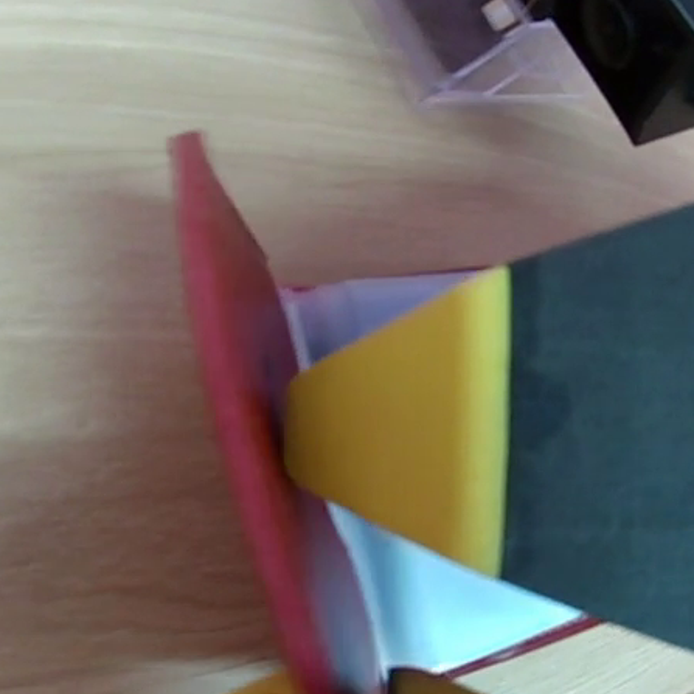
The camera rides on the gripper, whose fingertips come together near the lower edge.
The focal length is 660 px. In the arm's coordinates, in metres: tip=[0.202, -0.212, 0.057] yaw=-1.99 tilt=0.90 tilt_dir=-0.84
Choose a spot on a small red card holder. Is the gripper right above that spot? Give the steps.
Small red card holder: at (342, 687)
Spot straight below the gripper: (245, 651)
Offset right in the picture ≈ -0.010 m (measured parallel to the ground, though from here the point appears right of the landing spot)
Offset up in the picture ≈ 0.003 m
Picture right, in the arm's axes = (cos(yaw), sin(yaw)) = (cos(-1.99), sin(-1.99)) = (-0.407, -0.913)
Picture up, in the arm's axes = (-sin(yaw), cos(yaw)) = (0.913, -0.407)
Move = offset right × picture right + offset up × picture up = -0.010 × (-0.407, -0.913) + 0.003 × (0.913, -0.407) = (0.007, 0.008) m
Goal = tip + move = (0.202, -0.212) + (0.007, 0.008) = (0.209, -0.204) m
Distance to move = √(0.007² + 0.008²) = 0.011 m
Lined up (within 0.02 m)? 0.011 < 0.02, so yes
